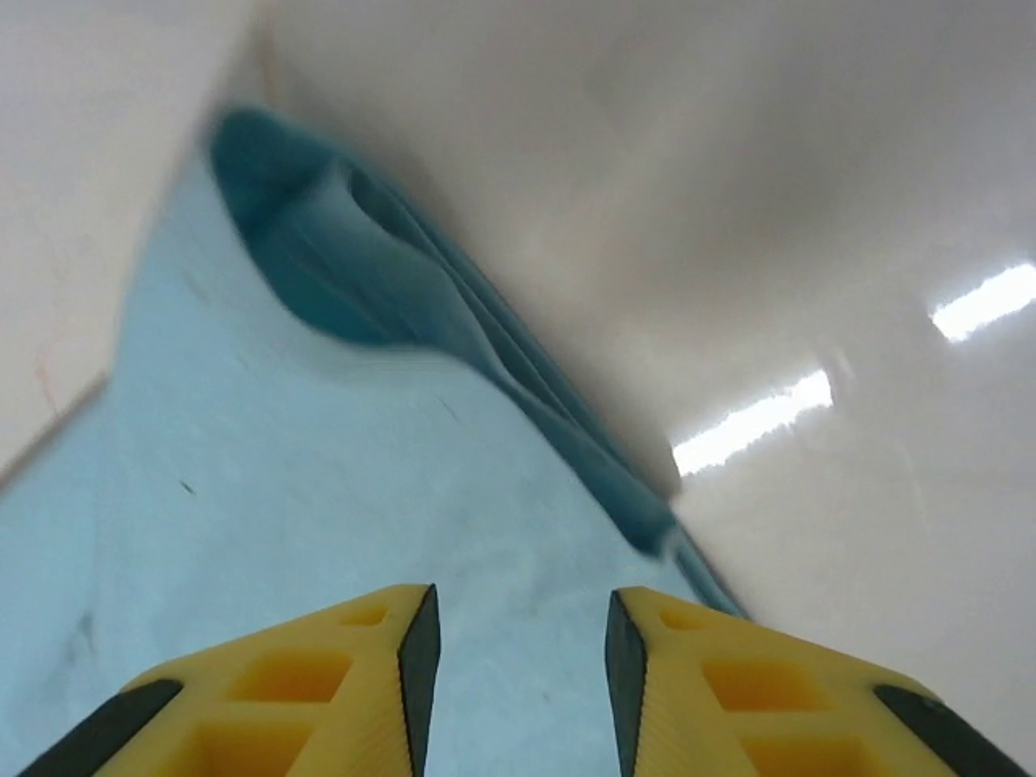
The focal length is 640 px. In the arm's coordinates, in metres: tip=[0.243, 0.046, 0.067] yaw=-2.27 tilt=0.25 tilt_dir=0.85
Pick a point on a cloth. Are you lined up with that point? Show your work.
Cloth: at (340, 243)
Spot straight below the gripper: (581, 444)
Offset right in the image ≈ -0.052 m
Offset up in the image ≈ 0.041 m
Image right, in the arm's axes = (cos(yaw), sin(yaw)) = (cos(-2.27), sin(-2.27)) = (-0.644, -0.765)
Image up, in the arm's axes = (-sin(yaw), cos(yaw)) = (0.765, -0.644)
Move = offset right * image right + offset up * image up = -0.052 * (-0.644, -0.765) + 0.041 * (0.765, -0.644) = (0.065, 0.013) m
Goal = tip + move = (0.243, 0.046) + (0.065, 0.013) = (0.308, 0.059) m
Distance to move = sqrt(0.065^2 + 0.013^2) = 0.066 m
Lined up (within 0.02 m)? 0.066 >= 0.02, so no
